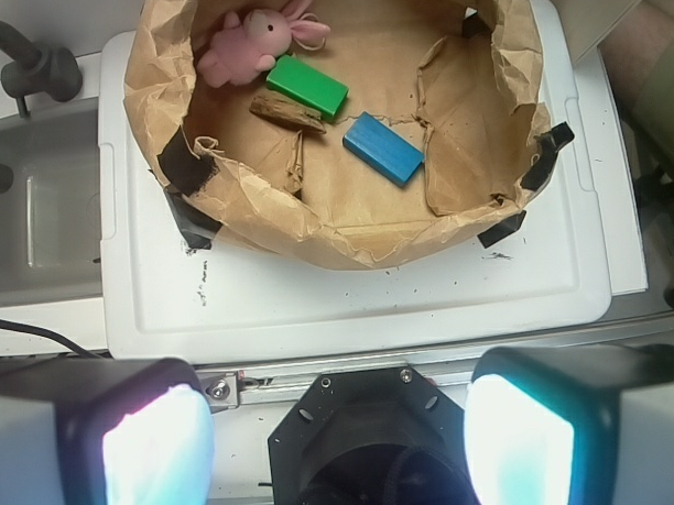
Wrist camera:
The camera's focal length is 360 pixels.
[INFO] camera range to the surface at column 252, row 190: 17.5 cm
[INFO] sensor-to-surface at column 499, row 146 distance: 29.6 cm
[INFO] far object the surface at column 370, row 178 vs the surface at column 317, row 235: the surface at column 370, row 178
